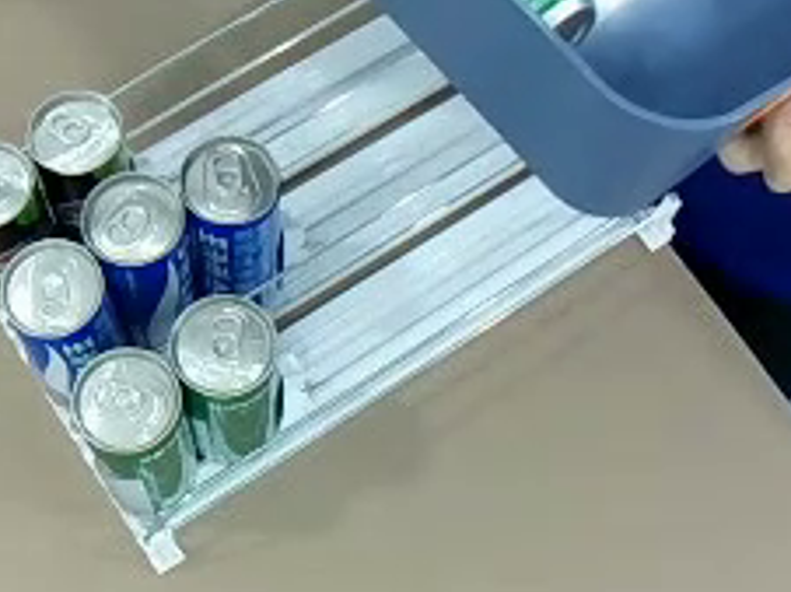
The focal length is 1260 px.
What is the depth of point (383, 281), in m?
0.75
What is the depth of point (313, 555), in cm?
70.3
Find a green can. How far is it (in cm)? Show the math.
Location: (225, 341)
Edge pixels: (183, 383), (277, 372)
Span in pixels = √((277 - 183)² + (383 - 372)²) = 95 px
True span ≈ 4.5 cm
Depth = focal length · true span / span in pixels = 1260 · 4.5 / 95 = 59.7 cm
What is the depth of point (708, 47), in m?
0.53
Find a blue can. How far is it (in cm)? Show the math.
Location: (54, 288)
Edge pixels: (22, 336), (106, 294)
Span in pixels = √((106 - 22)² + (336 - 294)²) = 94 px
True span ≈ 4.6 cm
Depth = focal length · true span / span in pixels = 1260 · 4.6 / 94 = 61.7 cm
